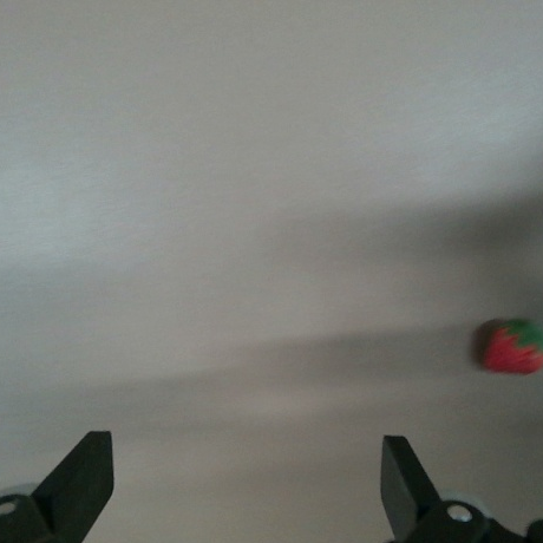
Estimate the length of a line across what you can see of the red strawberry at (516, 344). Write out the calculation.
Physical span ≈ 3.2 cm
Edges: (514, 372), (518, 319)
Span in the image = √((518 - 514)² + (372 - 319)²) = 53 px
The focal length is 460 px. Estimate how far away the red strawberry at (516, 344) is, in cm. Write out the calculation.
Distance = focal length · physical span / span in the image = 460 · 3.2 / 53 = 27.8 cm
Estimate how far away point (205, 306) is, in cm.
27.5
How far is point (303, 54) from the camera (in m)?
0.256
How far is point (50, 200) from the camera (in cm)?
26.3
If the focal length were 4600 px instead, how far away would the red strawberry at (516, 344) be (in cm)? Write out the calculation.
Distance = focal length · physical span / span in the image = 4600 · 3.2 / 53 = 277.7 cm
